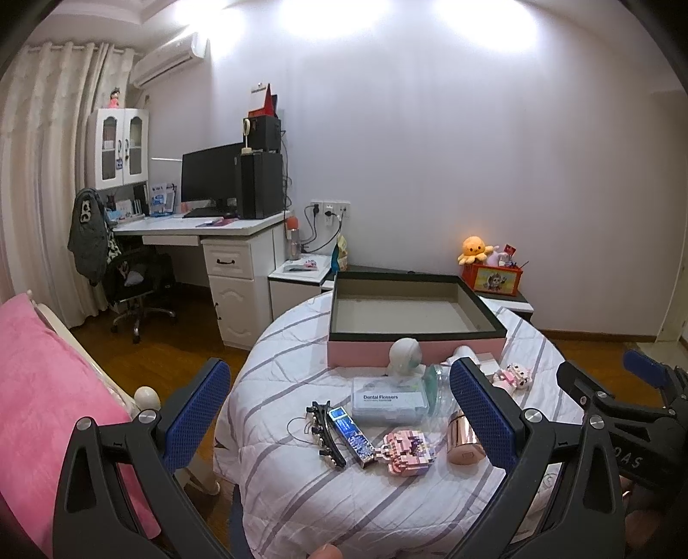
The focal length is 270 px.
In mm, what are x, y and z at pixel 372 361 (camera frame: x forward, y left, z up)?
(370, -51, -114)

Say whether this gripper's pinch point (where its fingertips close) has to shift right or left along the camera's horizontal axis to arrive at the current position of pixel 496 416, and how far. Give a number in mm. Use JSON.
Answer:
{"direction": "right", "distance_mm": 52}

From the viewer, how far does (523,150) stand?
115.7 centimetres

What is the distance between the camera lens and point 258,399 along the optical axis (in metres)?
0.30

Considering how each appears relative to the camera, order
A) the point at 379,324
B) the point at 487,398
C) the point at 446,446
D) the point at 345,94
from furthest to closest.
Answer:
1. the point at 345,94
2. the point at 379,324
3. the point at 446,446
4. the point at 487,398

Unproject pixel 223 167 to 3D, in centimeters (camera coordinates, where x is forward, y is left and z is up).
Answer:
(145.7, 72.5, 73.2)

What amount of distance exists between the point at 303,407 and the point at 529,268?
1.72m

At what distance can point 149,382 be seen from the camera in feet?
3.67

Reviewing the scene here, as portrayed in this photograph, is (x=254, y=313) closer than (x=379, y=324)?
No

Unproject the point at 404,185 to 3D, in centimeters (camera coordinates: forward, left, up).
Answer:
(143.1, -38.7, 56.7)

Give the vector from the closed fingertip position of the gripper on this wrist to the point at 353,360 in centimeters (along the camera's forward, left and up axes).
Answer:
(23.9, -2.3, -7.8)

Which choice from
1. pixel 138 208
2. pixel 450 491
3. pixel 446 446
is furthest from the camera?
pixel 138 208

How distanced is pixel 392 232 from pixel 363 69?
3.447 ft

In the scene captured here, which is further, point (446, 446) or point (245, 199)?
point (245, 199)

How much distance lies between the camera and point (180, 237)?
49.76 inches

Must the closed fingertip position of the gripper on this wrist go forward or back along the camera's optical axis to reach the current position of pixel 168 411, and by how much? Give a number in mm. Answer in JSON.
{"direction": "back", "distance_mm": 64}

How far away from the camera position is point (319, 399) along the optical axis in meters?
0.31

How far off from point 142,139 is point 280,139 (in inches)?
57.99

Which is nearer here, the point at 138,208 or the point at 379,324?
the point at 379,324

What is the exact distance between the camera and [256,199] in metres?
1.32

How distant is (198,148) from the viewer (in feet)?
5.29

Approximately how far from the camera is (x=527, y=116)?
3.473 feet

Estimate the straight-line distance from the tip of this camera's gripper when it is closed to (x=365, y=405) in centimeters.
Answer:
17.6

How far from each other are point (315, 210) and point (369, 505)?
157.2 cm

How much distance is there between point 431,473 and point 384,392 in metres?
0.11

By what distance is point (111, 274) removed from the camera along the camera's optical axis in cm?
124.1

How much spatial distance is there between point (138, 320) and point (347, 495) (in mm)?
1923
